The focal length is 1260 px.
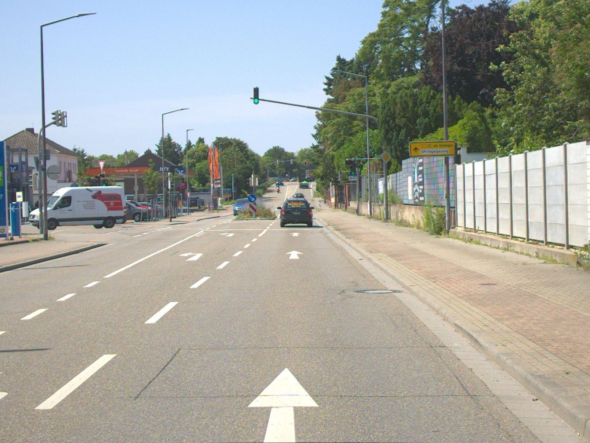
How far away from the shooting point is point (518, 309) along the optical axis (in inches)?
610

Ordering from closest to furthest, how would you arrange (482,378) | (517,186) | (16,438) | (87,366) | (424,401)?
1. (16,438)
2. (424,401)
3. (482,378)
4. (87,366)
5. (517,186)

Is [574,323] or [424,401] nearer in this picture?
[424,401]

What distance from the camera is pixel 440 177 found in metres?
48.0

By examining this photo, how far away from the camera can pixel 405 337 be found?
1338 centimetres

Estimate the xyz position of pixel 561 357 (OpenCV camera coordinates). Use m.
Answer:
(2.32, 1.18, 11.01)

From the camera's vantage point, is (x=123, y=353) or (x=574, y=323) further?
(x=574, y=323)

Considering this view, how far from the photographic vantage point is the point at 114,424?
8.44m

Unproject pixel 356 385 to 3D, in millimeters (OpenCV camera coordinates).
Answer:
(491, 1305, 10110)

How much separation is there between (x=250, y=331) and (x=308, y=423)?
5.73 meters

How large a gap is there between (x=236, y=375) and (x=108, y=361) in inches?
58.3

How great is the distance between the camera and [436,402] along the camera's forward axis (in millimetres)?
9398

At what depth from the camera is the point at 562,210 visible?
26.0 meters

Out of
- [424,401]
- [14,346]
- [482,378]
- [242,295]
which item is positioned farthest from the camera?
[242,295]

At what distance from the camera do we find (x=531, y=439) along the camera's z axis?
7845 millimetres

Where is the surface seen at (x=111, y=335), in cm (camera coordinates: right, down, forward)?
(-201, 124, 1386)

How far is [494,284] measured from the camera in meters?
19.5

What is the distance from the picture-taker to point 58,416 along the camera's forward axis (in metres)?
8.72

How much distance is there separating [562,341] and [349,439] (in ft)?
16.0

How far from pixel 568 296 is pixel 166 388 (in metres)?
8.22

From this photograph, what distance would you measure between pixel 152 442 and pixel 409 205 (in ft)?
174

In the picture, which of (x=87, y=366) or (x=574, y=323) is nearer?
(x=87, y=366)

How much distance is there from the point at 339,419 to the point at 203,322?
21.9 ft
